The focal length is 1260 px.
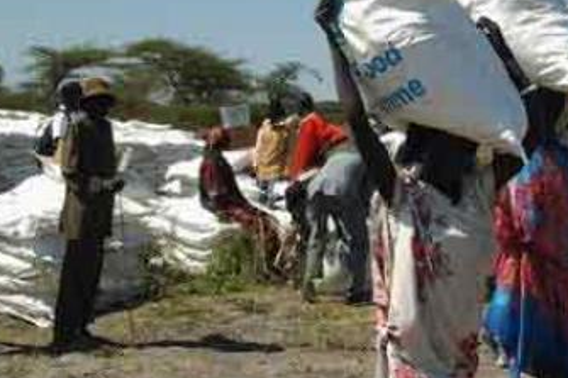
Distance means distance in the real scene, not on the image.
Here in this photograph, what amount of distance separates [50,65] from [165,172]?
724 inches

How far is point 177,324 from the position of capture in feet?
25.0

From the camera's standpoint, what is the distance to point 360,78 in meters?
3.13

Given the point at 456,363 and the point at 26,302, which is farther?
the point at 26,302

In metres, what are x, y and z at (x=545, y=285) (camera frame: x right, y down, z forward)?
(0.82, 0.30, 3.93)

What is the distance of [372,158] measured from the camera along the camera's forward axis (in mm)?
3117

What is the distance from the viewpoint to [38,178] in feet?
28.3

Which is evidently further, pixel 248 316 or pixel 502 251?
pixel 248 316

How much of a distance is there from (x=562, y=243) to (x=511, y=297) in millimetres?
236

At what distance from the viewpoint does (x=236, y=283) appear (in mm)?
8659

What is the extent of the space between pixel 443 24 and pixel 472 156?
342 mm

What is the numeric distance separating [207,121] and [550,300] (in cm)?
2176

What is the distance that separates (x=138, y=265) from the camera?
8.40 meters

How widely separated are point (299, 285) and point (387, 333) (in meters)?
5.59

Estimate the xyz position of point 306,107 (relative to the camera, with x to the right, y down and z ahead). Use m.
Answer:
(0.17, -0.63, 9.78)

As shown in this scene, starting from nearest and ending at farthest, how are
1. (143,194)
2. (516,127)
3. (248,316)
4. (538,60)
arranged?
1. (516,127)
2. (538,60)
3. (248,316)
4. (143,194)

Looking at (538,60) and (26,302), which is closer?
(538,60)

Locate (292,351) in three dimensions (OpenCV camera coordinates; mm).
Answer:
(47, 894, 6910)

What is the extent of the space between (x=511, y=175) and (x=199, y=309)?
495 centimetres

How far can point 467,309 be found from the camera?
311 centimetres

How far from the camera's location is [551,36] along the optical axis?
152 inches

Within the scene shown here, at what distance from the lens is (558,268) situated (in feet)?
12.9

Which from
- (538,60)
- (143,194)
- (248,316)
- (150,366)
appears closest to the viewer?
(538,60)
